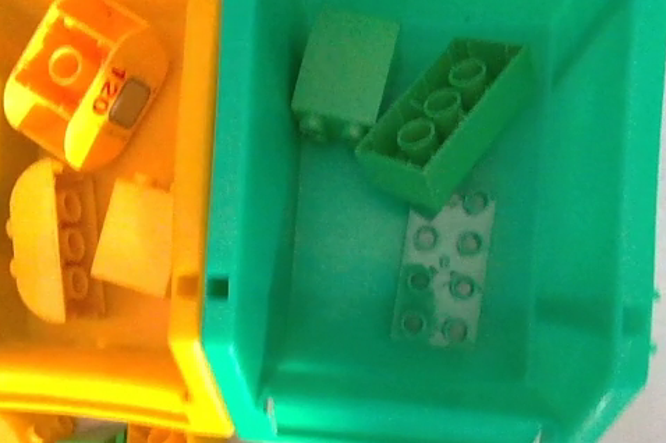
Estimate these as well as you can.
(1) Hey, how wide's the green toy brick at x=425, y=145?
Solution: 36 mm.
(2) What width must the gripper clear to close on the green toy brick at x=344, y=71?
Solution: 31 mm.
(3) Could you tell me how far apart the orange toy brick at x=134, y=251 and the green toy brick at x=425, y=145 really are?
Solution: 113 mm.
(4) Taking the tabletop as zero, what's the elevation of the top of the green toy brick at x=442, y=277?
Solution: 25 mm.
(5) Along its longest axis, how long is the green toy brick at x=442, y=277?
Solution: 57 mm.
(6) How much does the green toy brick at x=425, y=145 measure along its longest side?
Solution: 67 mm.
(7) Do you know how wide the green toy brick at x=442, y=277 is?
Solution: 31 mm.
